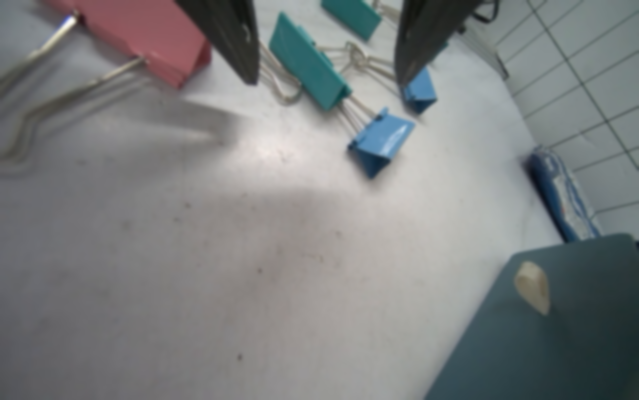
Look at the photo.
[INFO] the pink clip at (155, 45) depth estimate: 9 centimetres
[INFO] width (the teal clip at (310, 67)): 2 centimetres
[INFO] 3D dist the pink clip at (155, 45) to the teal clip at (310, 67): 7 centimetres
